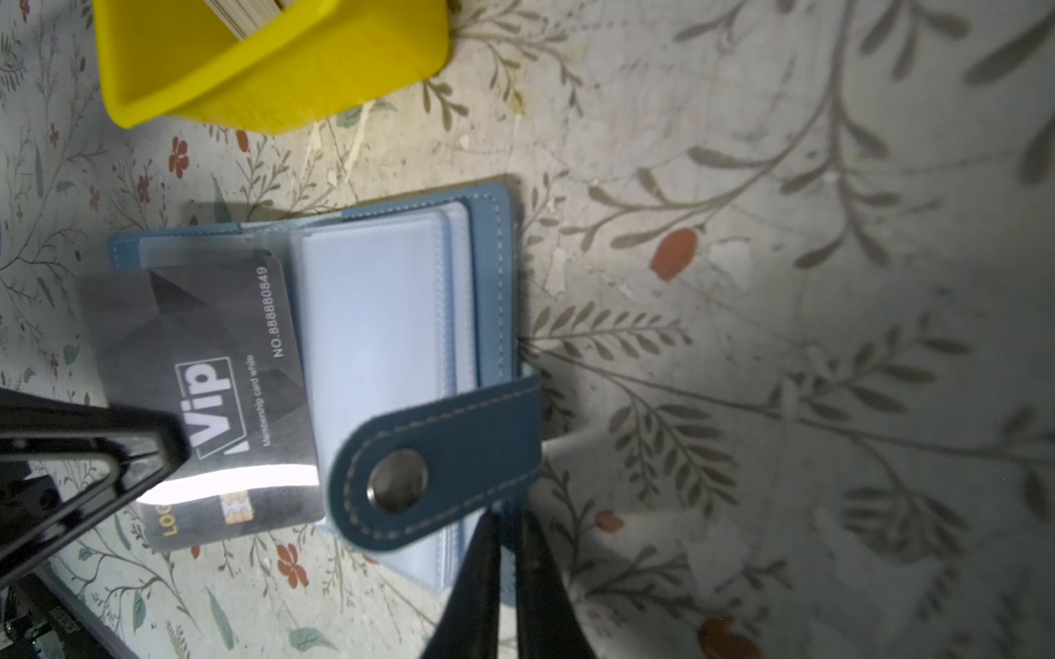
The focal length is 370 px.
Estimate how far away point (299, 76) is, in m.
0.087
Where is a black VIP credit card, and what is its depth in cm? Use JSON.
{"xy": [192, 328], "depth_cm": 10.6}
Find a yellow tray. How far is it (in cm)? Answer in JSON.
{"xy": [338, 51], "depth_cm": 7.9}
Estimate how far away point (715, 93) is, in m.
0.074
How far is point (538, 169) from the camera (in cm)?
9.1
